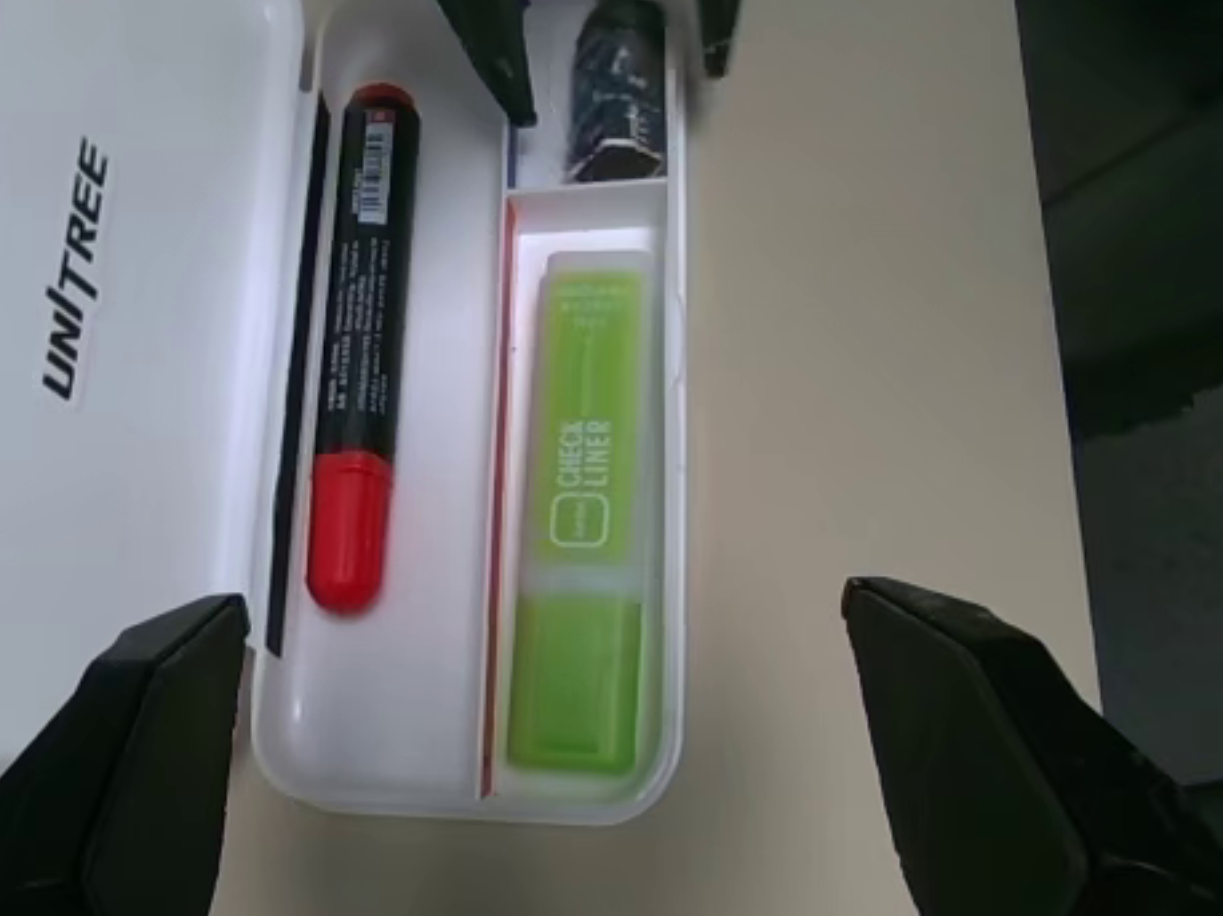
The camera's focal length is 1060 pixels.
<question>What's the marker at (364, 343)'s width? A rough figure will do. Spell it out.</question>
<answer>seventeen millimetres</answer>
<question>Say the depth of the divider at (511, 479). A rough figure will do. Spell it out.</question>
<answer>two hundred thirty-two millimetres</answer>
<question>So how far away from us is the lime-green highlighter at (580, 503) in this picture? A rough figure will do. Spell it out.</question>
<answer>two hundred twenty-three millimetres</answer>
